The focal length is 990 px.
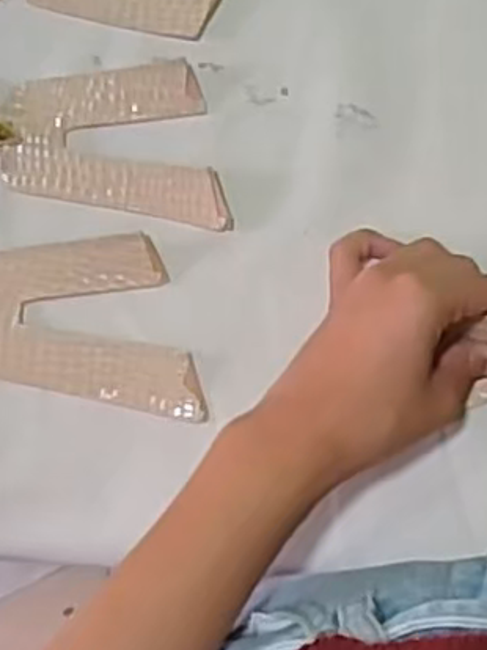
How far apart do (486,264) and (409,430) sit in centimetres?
10.4

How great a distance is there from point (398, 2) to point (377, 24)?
14 mm

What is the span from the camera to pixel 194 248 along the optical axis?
46.8 centimetres

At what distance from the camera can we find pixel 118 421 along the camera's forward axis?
1.552 ft

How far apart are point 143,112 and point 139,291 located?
0.086 meters

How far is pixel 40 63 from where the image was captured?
483 millimetres

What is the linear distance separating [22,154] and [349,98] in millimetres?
159

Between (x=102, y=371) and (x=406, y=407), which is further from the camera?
(x=102, y=371)

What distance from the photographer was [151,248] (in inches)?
18.46

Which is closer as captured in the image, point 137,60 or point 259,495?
point 259,495

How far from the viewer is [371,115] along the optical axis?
17.92 inches

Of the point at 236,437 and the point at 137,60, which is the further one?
the point at 137,60

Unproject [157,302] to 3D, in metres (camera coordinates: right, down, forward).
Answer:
(-0.040, -0.011, 0.471)

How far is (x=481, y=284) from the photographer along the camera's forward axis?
1.326 feet

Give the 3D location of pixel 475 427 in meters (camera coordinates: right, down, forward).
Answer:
(0.104, 0.046, 0.445)

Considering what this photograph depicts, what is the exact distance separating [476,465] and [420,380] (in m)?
0.075

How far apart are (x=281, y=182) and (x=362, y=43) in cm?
7.7

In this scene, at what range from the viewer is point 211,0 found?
0.469 m

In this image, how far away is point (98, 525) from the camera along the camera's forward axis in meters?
0.473

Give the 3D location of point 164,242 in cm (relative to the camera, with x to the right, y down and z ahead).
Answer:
(-3.7, -3.9, 46.9)

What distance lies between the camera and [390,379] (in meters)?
0.384
